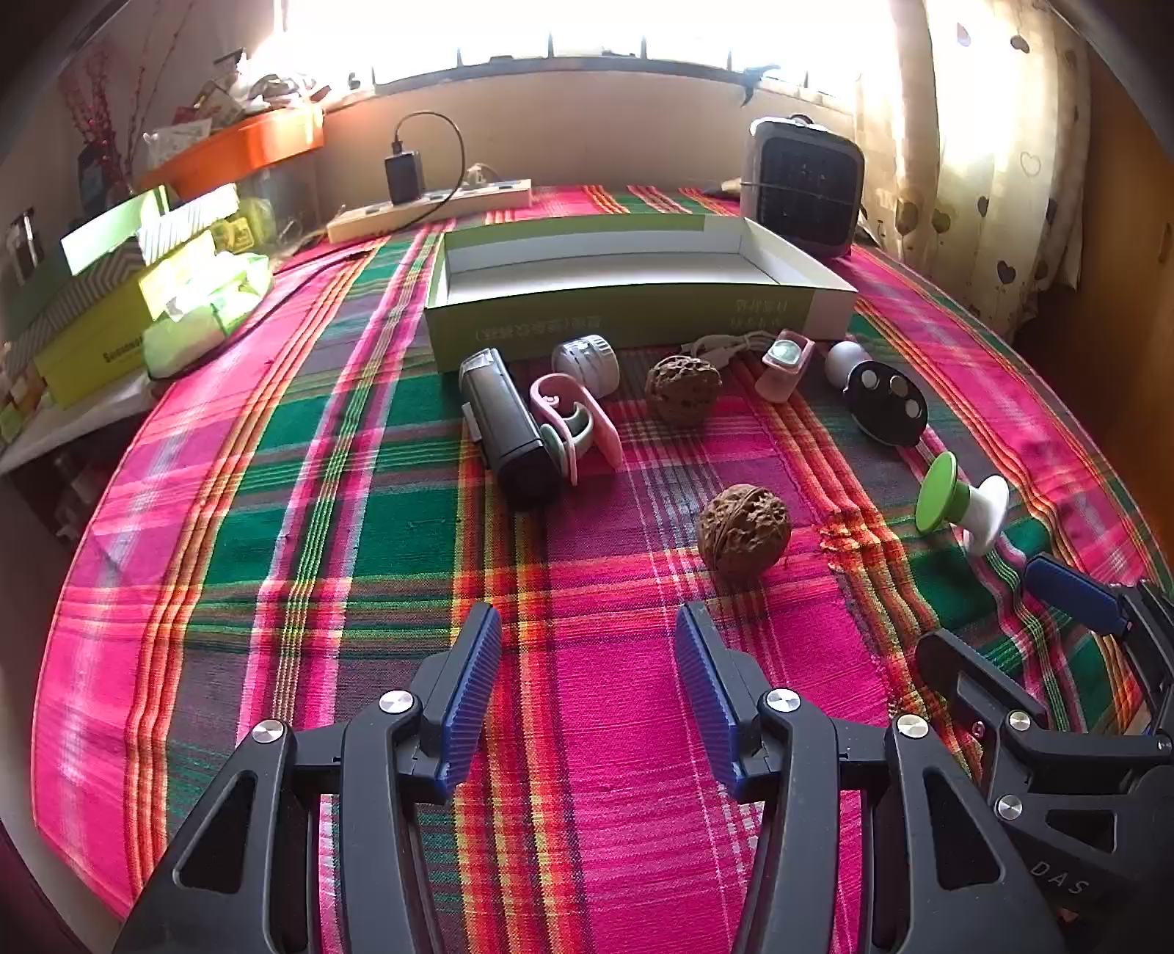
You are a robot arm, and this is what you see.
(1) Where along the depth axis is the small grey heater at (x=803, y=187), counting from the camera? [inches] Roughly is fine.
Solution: 12 in
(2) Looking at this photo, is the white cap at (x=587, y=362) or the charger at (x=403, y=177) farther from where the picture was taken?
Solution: the charger
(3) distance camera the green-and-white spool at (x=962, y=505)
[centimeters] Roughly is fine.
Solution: 12 cm
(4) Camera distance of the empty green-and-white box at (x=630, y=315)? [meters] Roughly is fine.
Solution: 0.20 m
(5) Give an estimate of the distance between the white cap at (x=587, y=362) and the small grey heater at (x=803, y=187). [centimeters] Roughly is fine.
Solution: 33 cm
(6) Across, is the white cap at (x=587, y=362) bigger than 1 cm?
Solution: yes
